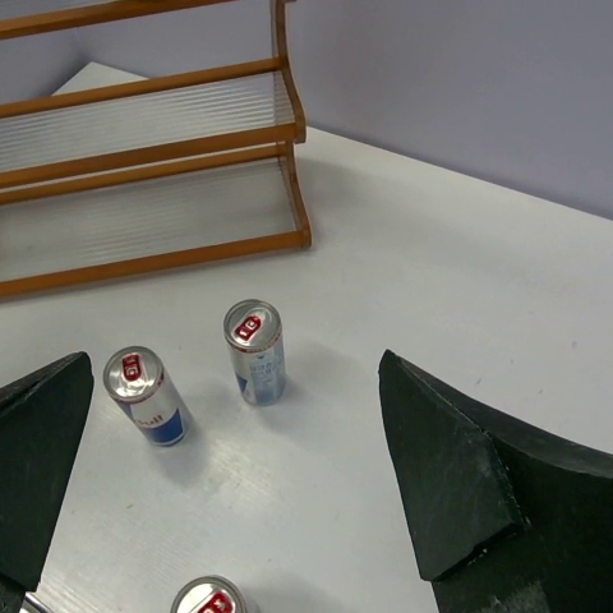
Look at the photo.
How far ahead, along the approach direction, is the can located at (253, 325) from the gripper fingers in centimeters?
About 19.0 cm.
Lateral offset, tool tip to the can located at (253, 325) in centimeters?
0.7 cm right.
